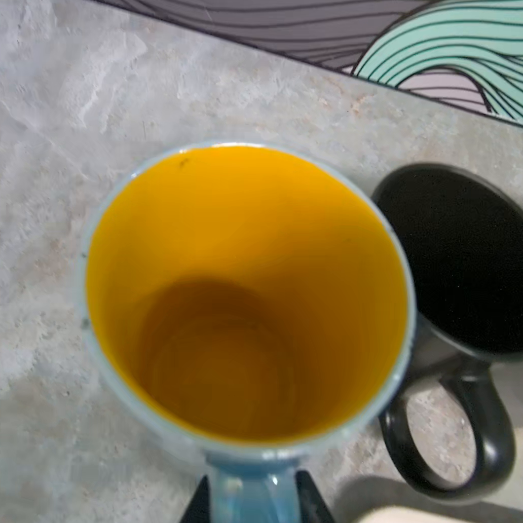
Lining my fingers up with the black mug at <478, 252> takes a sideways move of 10.6 cm to the right.
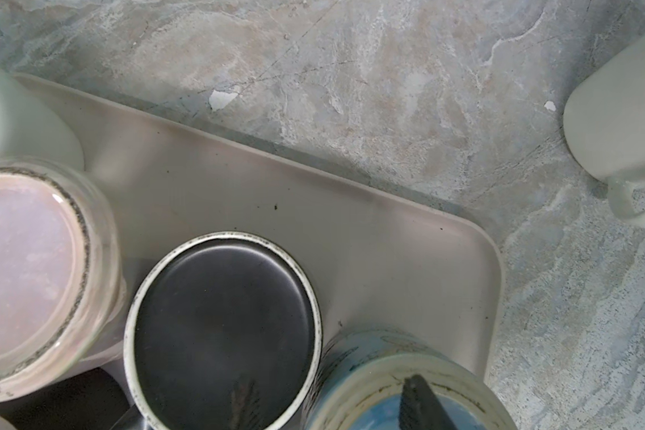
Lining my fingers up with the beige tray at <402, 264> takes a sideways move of 5.2 cm to the right.
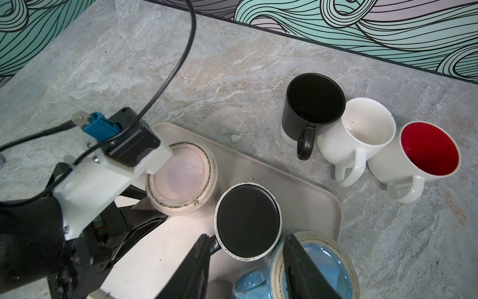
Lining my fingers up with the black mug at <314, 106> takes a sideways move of 12.9 cm to the right.
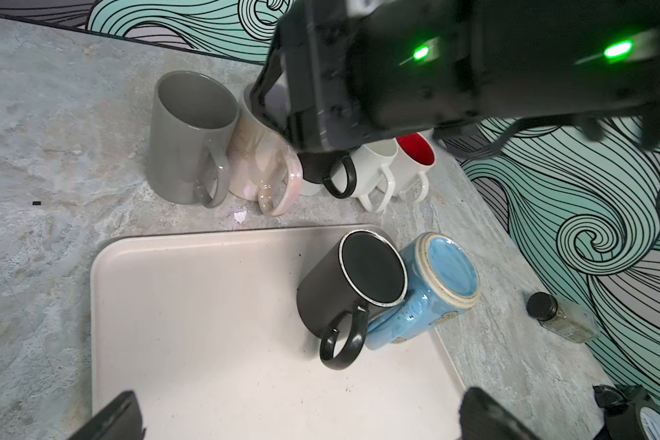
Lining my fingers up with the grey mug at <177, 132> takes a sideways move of 11.6 cm to the left.
